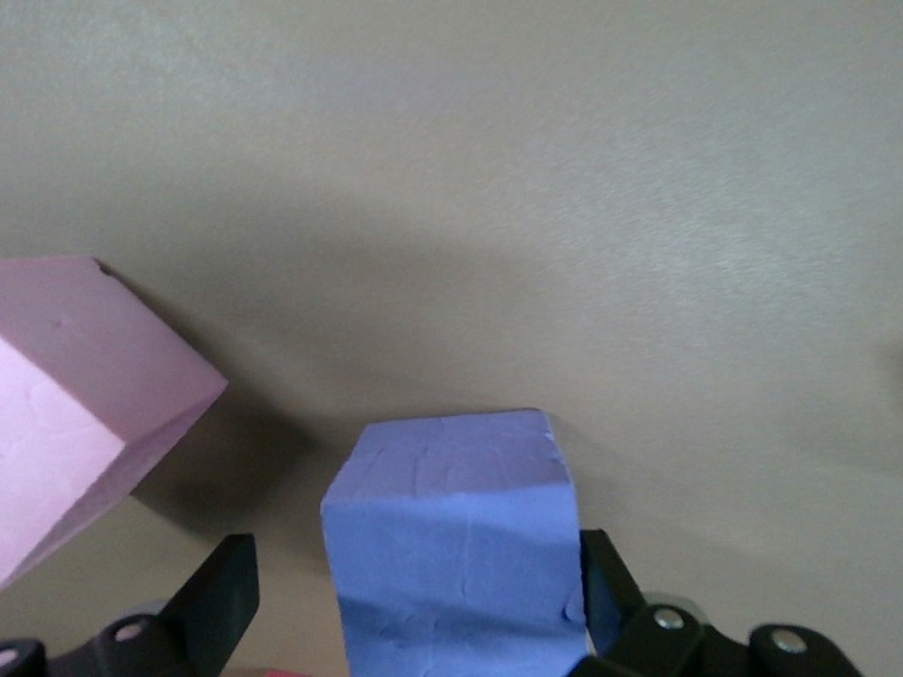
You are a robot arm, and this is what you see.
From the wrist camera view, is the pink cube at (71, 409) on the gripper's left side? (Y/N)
Y
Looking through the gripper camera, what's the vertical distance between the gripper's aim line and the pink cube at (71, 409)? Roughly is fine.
5 cm up
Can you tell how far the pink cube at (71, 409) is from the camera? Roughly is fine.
13 cm
